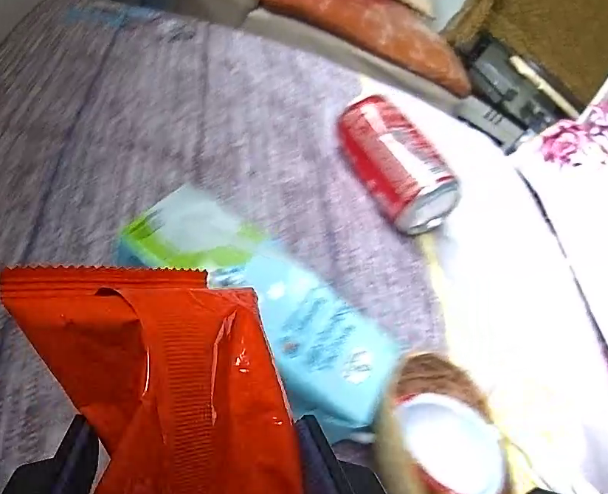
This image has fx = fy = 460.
Operator: what depth is the surface at (456, 107) at
Robot: approx. 122.5 cm
Operator: For the surface at (536, 489) and the surface at (338, 344), which is farther from the camera?
Robot: the surface at (536, 489)
Operator: Of the surface at (486, 52) and the surface at (250, 349), is the latter farther from the camera? Return a boolean.
Robot: false
Operator: Along the viewing direction, how far away is the surface at (251, 276)?
Robot: approx. 18.3 cm
Operator: So how far away from us is the surface at (135, 86) in this picture?
Robot: approx. 28.9 cm
Operator: Please estimate how far the surface at (251, 276) lies from the surface at (456, 107).
Robot: approx. 122.0 cm
